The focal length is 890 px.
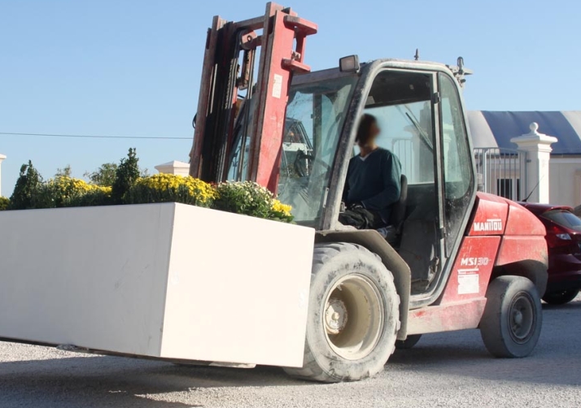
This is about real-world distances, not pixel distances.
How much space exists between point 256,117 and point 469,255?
2.67 m

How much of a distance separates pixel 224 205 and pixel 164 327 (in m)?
1.05

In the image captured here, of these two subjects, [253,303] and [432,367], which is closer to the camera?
[253,303]

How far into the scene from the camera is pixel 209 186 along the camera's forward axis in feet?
19.0

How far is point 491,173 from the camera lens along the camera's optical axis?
70.5 ft

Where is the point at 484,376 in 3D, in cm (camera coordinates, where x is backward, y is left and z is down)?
(-747, -159, 142)

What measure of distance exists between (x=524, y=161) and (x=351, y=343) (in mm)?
15830

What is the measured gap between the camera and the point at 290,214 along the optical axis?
21.4 ft

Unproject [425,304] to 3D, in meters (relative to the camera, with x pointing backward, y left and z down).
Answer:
(-7.67, -1.14, 0.85)

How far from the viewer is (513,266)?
9.25 metres

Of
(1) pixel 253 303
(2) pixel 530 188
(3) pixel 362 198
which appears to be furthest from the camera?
(2) pixel 530 188

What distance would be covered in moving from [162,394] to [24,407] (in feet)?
3.43

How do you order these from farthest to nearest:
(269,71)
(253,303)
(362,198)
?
(362,198) → (269,71) → (253,303)

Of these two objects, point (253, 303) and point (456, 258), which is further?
point (456, 258)

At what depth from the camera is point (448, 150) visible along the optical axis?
829 centimetres

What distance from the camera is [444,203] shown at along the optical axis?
26.9 feet

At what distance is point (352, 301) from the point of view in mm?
6945

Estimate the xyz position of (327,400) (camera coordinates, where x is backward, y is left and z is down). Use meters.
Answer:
(-6.06, -0.25, 1.32)

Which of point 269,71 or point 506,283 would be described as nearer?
point 269,71

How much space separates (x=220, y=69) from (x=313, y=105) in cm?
88

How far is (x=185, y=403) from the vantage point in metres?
6.09

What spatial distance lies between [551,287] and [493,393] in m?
8.88

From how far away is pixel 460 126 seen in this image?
838 cm
